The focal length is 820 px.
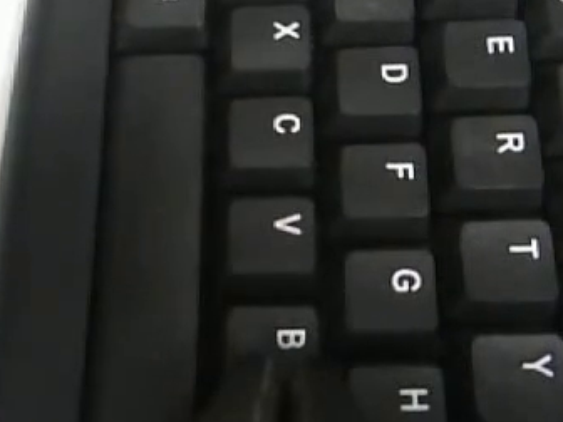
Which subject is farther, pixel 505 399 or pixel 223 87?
pixel 223 87

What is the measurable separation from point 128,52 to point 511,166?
0.235 feet

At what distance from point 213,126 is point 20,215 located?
0.121 feet

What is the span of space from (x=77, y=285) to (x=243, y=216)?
1.18 inches

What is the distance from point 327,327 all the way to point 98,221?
43 mm

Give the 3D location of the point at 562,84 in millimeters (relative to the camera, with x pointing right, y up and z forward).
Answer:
(48, 22, 144)

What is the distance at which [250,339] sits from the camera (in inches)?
5.09

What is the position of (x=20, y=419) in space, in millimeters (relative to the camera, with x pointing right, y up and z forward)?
(-41, -33, 130)

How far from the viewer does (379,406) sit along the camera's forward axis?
12.5cm

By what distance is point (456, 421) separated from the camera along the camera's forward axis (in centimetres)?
12.5

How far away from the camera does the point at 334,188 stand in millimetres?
139

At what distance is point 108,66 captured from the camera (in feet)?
0.50

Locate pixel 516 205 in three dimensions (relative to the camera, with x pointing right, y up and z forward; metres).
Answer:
(0.039, 0.001, 0.138)

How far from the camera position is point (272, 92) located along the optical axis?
147 mm

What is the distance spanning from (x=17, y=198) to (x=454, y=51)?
0.267 ft

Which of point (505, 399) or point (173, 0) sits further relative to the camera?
point (173, 0)

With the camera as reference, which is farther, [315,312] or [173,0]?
[173,0]

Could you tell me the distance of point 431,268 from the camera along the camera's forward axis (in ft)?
0.43

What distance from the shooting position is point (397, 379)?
0.13 meters

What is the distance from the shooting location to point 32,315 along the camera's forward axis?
136 mm

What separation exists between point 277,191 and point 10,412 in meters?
0.06
